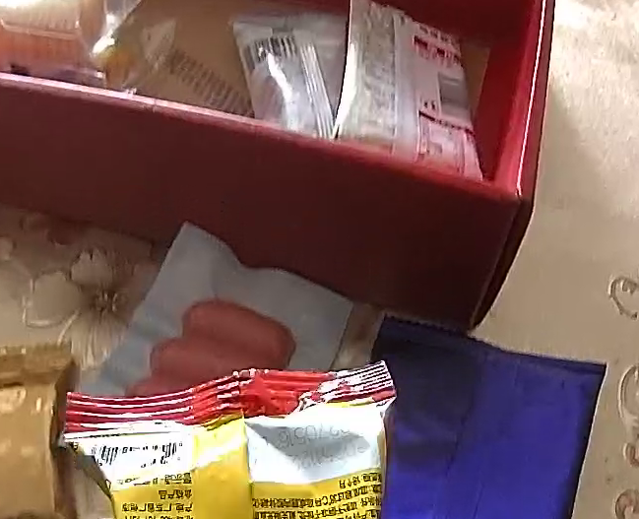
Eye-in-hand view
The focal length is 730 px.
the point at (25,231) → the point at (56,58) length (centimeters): 6.7
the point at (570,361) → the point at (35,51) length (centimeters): 20.9
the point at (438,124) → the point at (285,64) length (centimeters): 6.7
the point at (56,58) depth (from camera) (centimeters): 24.4
